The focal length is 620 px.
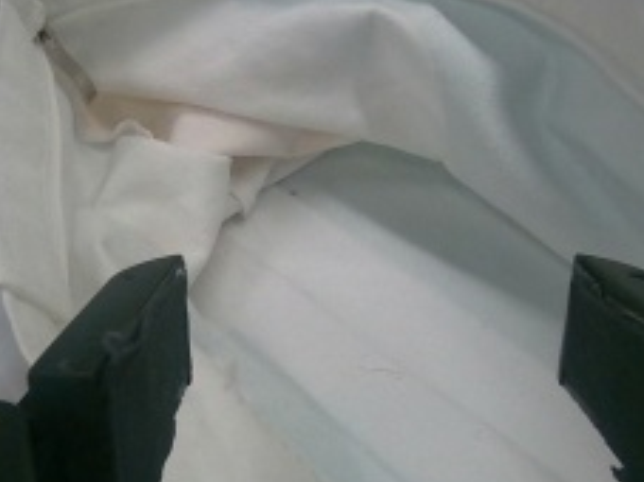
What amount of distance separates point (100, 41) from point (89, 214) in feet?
0.237

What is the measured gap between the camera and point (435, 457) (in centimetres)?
20.4

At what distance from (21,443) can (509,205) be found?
0.199 meters

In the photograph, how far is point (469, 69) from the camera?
0.215 m

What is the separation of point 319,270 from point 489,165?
0.263 feet

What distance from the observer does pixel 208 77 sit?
24.4 cm

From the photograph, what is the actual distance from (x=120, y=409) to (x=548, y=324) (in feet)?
0.647

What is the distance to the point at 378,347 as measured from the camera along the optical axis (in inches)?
9.13

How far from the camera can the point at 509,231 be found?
264 millimetres

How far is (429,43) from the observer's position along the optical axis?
21.8 centimetres

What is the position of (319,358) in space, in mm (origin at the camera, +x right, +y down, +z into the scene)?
(-1, 44, 230)

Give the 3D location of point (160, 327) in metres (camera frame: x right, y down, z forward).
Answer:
(-0.023, 0.012, 0.086)

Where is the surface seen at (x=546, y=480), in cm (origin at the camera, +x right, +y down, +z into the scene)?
(7.2, 7.7, 19.5)

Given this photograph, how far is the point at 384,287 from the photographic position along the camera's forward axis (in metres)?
0.250

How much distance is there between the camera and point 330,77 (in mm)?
238

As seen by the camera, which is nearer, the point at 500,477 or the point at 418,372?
the point at 500,477

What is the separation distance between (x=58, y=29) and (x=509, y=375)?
0.211 meters

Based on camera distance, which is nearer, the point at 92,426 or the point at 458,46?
the point at 92,426

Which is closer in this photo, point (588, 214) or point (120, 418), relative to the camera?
point (120, 418)

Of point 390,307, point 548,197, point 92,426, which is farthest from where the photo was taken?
point 390,307

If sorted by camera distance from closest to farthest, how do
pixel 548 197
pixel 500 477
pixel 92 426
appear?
pixel 92 426 → pixel 500 477 → pixel 548 197

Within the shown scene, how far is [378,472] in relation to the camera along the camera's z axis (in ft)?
0.662
